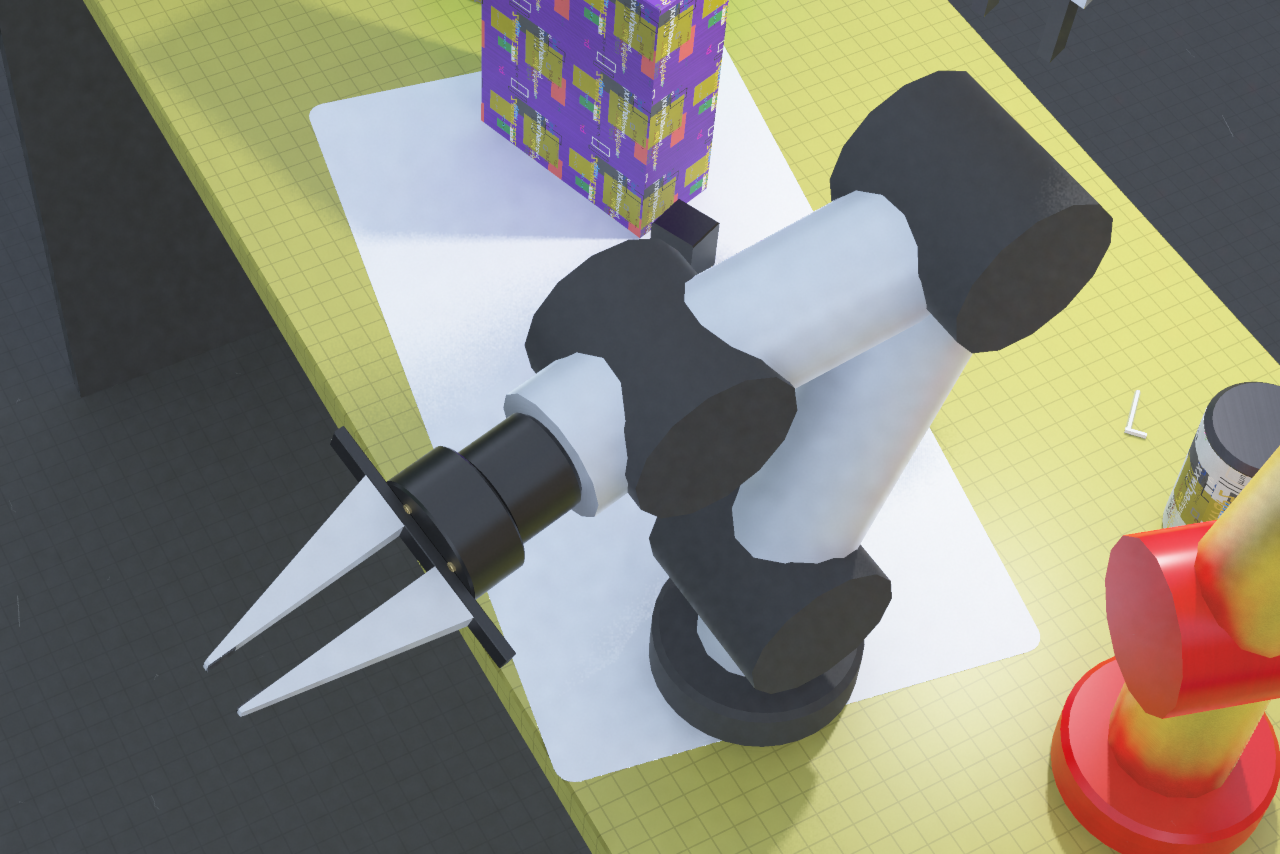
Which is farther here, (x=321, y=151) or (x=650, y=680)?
(x=321, y=151)

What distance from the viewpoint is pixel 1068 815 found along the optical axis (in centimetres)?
129.5

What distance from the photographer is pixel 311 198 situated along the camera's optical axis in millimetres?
1549

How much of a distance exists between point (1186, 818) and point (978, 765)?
121mm

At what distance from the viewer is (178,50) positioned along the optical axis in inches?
64.11

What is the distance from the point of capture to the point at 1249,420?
4.386 feet

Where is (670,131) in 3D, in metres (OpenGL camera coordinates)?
(0.020, 0.192, -1.484)

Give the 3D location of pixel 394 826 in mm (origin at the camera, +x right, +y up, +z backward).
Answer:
(-231, -376, -2148)

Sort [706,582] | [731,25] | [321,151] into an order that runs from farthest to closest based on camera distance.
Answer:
1. [731,25]
2. [321,151]
3. [706,582]

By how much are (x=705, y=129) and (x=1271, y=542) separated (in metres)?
0.586

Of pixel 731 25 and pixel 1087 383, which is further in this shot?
pixel 731 25

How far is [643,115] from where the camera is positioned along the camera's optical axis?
145.7cm

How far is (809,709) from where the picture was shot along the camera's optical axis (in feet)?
4.230

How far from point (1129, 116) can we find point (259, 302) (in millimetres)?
1087

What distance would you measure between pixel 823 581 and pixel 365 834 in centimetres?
103.9

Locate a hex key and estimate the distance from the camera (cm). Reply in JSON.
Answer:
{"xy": [1132, 417], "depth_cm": 147.0}

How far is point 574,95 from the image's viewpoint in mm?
1500

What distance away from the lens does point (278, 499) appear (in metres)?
2.368
